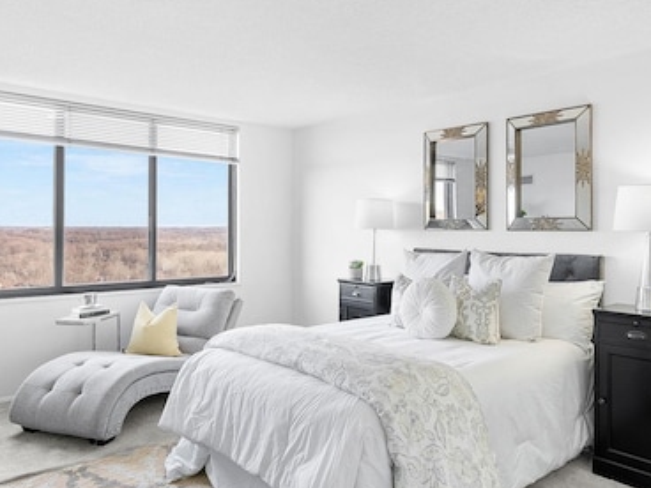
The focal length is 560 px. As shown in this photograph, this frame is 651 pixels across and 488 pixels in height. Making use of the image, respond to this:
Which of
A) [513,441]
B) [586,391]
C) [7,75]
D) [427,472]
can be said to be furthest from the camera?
[7,75]

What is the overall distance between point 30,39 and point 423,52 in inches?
93.1

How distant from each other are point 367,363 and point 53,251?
3.43 metres

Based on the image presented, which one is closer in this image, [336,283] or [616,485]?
[616,485]

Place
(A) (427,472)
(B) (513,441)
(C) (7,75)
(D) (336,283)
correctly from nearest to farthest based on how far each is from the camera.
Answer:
1. (A) (427,472)
2. (B) (513,441)
3. (C) (7,75)
4. (D) (336,283)

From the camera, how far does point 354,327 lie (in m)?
3.76

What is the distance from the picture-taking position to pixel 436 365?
8.26 ft

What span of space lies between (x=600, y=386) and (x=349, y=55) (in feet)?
8.22

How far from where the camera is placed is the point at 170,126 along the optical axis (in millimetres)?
5402

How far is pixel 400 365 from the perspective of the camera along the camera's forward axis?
8.05 feet

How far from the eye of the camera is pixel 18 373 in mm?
4592

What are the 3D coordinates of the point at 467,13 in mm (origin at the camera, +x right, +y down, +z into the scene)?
(746, -1204, 2830)

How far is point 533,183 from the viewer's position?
12.9 feet

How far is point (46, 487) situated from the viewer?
3043 mm

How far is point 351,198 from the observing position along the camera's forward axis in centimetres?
549

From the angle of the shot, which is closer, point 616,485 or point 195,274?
point 616,485

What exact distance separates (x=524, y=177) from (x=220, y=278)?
3231mm

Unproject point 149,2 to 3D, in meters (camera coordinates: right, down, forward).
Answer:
(-0.87, -1.21, 2.82)

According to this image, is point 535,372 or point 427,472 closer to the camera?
point 427,472

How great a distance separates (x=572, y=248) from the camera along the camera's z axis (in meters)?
3.70

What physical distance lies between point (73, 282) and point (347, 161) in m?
2.69

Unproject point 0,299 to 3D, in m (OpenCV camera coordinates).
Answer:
(-2.50, 0.42, 4.52)

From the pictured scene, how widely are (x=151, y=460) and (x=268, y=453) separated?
125 centimetres
